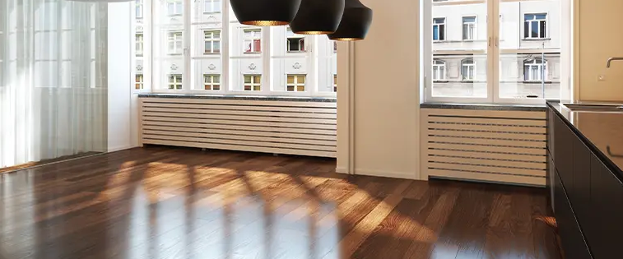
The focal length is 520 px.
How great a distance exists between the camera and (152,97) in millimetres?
7585

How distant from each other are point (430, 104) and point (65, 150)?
171 inches

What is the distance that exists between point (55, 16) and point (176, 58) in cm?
203

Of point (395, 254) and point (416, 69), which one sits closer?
point (395, 254)

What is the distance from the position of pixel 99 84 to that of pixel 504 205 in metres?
5.07

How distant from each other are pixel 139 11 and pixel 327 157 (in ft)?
12.0

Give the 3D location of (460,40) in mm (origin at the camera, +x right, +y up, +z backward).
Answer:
(1520, 912, -5304)

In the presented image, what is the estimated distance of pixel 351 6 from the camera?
122 inches

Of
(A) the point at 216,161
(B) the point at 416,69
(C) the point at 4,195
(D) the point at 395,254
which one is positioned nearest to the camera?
(D) the point at 395,254

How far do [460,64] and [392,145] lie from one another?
3.57 ft

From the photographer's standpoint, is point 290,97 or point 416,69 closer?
point 416,69

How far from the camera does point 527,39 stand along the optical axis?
199 inches

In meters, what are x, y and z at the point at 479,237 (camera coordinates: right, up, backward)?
(1.07, -0.68, -3.36)

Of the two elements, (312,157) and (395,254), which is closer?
(395,254)

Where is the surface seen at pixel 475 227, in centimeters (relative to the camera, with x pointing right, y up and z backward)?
(111, -66, -359)

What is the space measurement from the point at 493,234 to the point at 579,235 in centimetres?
141

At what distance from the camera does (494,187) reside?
496 centimetres

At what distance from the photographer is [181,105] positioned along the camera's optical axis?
7.41 metres

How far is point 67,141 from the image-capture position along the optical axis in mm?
6216

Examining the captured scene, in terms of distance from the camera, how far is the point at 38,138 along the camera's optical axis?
586cm

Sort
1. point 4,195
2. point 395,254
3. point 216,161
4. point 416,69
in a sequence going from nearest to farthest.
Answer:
point 395,254
point 4,195
point 416,69
point 216,161

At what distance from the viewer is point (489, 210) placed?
405 centimetres

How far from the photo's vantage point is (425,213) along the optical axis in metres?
3.97
